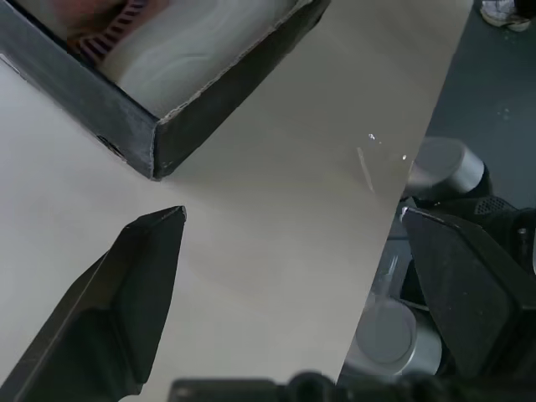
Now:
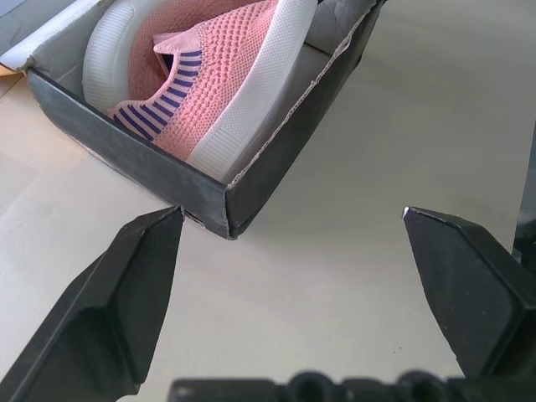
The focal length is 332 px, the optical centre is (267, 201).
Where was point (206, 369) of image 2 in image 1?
hidden
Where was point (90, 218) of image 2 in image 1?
out of view
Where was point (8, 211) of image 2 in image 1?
out of view
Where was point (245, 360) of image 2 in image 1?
hidden
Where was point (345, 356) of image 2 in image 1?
[263, 300]
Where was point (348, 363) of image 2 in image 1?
[265, 307]
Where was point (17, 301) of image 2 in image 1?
out of view
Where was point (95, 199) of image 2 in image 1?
out of view
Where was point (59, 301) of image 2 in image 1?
on the gripper
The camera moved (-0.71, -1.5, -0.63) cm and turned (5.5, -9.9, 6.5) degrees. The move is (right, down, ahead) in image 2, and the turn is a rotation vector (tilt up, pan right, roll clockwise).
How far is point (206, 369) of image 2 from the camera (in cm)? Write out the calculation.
Same point in image 1: hidden, so can't triangulate
Depth ≈ 17.1 cm
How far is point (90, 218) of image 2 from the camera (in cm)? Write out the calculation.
Same point in image 1: out of view, so can't triangulate
Depth ≈ 19.9 cm
